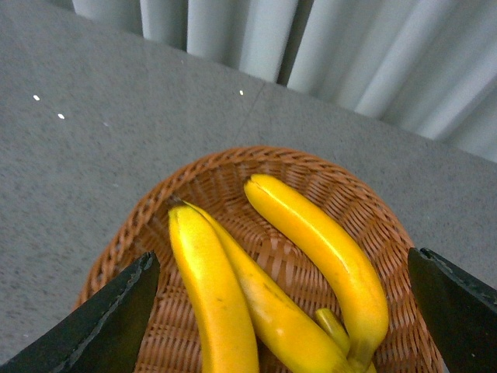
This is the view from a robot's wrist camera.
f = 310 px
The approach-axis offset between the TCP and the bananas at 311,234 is 0.154m.
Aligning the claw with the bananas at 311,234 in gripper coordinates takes 0.050m right and 0.111m down.
